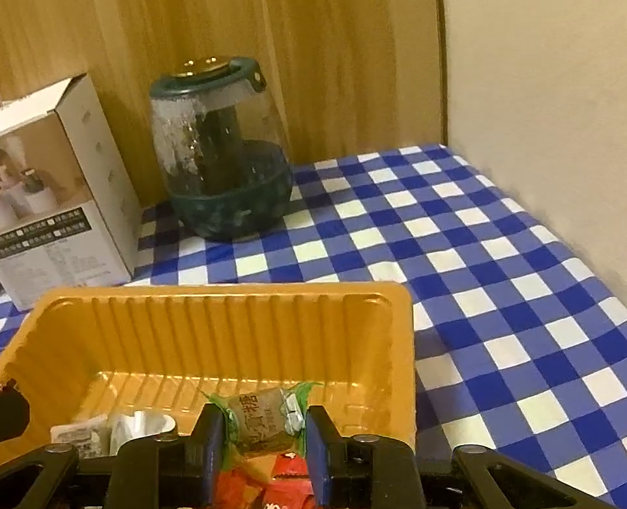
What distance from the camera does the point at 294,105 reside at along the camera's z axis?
0.545m

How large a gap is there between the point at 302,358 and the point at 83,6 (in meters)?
0.411

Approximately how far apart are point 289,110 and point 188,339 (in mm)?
319

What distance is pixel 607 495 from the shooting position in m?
0.224

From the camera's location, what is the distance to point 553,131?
40.1cm

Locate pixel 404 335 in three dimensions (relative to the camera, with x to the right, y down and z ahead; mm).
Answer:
(50, 44, 263)

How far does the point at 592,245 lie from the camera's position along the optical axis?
385mm

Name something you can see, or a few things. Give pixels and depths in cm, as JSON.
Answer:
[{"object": "blue checked cloth", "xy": [525, 319], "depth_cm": 34.9}]

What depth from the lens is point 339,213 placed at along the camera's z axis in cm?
49.8

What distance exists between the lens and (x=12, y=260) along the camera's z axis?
40.3 cm

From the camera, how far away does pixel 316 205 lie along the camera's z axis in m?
0.516

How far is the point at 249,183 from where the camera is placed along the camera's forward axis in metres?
0.439

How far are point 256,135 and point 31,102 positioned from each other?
210 mm

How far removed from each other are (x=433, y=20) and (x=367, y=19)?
84 millimetres

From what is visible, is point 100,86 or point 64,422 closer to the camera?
point 64,422

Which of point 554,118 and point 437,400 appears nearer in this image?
point 437,400

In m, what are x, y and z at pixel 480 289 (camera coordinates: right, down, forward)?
(0.137, 0.027, 0.382)

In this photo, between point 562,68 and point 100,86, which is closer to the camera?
point 562,68
